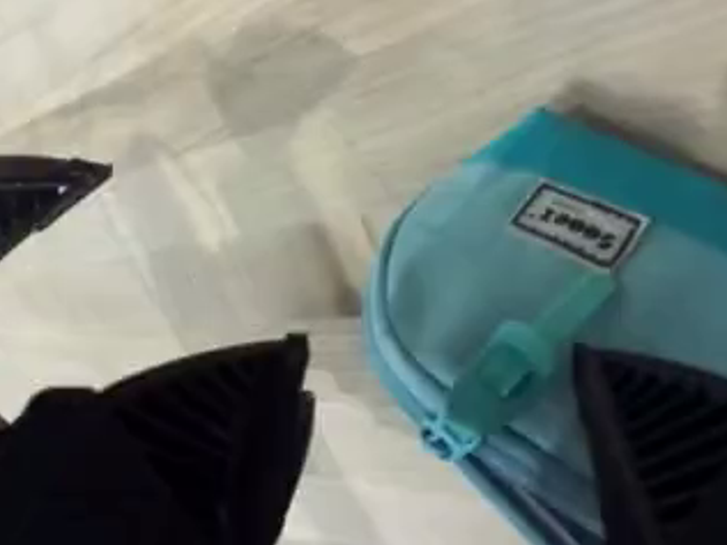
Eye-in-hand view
Q: distance between the spot at pixel 175,162 and the small label at 574,228? -> Somewhere around 10.2 inches.
Checking: how far is the small label at 574,228 from my camera right now? -> Close to 8.8 inches.
Identify whichever of the spot at pixel 454,10 and the spot at pixel 348,88 lies farther from the camera. -> The spot at pixel 348,88 is more distant.
Can you tell if the spot at pixel 17,219 is closer to the camera than the spot at pixel 175,162? Yes or no? -> yes
Depth reading at the spot at pixel 185,86? -> Maybe 15.8 inches.
Say which is more distant from the camera: the spot at pixel 548,210 or the spot at pixel 357,341. -> My answer is the spot at pixel 357,341.
Length of the straight line joining the spot at pixel 348,88 and the spot at pixel 357,341? -> Just about 4.7 inches.
The spot at pixel 185,86 to the spot at pixel 548,210, how far? -> 8.9 inches
